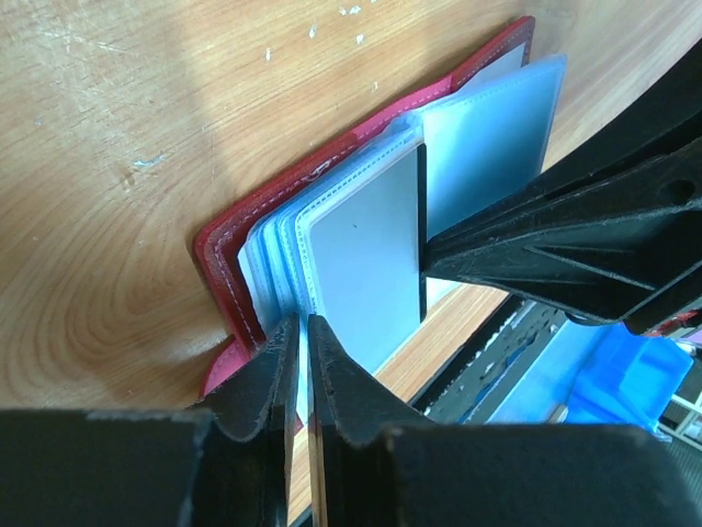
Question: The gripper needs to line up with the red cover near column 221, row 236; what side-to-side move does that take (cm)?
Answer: 2.0 centimetres left

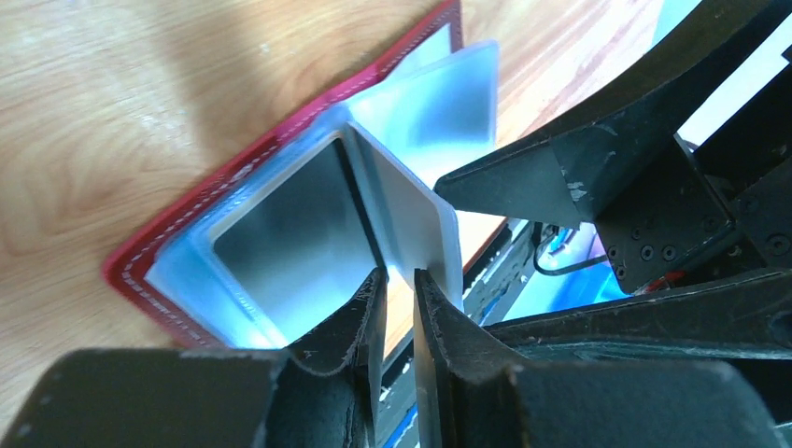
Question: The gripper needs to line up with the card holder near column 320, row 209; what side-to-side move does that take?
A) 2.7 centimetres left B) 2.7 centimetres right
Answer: A)

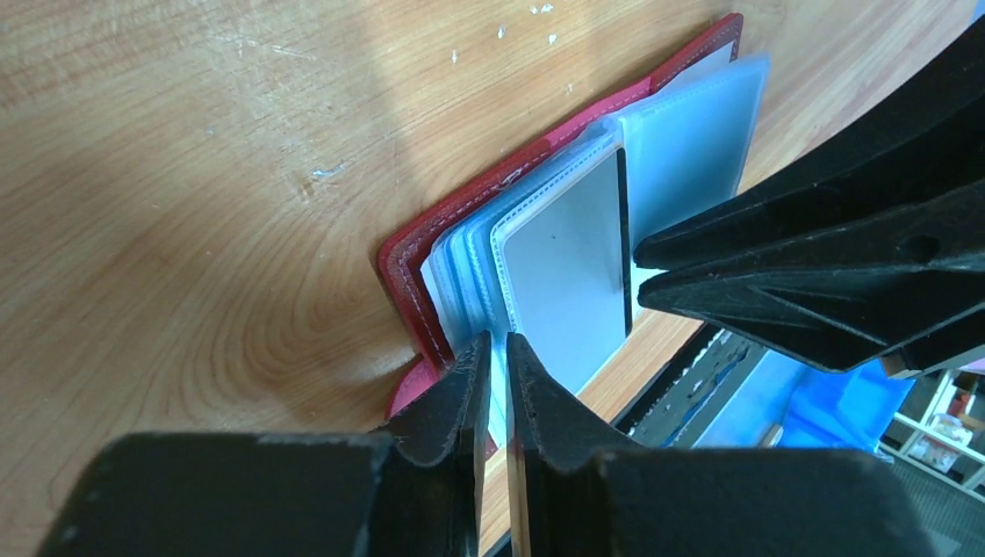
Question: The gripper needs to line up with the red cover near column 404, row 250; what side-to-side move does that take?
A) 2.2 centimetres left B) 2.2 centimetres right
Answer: A)

